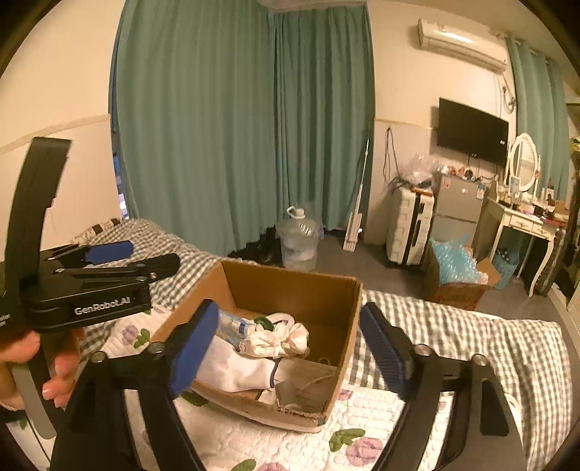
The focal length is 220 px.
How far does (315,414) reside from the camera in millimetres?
143

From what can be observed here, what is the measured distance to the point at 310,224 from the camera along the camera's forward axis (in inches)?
62.84

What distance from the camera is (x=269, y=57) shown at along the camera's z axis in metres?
1.552

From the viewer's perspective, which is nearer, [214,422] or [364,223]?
[214,422]

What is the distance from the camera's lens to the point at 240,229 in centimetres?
177.9

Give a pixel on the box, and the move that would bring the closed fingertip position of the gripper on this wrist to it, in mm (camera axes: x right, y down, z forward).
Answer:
(290,286), offset (0, 28, 197)

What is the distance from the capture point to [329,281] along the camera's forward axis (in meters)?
0.297

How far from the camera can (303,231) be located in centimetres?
157.6

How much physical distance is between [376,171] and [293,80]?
1172 millimetres

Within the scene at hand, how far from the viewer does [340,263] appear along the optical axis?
1.805m

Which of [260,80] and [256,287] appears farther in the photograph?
[260,80]

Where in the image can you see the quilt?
(254, 446)

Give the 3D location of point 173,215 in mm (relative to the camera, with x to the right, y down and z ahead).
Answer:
(-665, -156, 1145)

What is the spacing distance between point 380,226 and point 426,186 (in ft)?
2.229

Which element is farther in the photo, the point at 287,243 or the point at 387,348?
the point at 287,243

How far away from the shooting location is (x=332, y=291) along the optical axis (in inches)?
11.90

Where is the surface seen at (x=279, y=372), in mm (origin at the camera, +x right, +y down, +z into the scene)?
(-14, 172, 260)

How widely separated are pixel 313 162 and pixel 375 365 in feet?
6.560

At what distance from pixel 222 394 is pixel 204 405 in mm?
121

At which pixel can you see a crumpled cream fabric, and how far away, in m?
[279, 337], 0.278 m
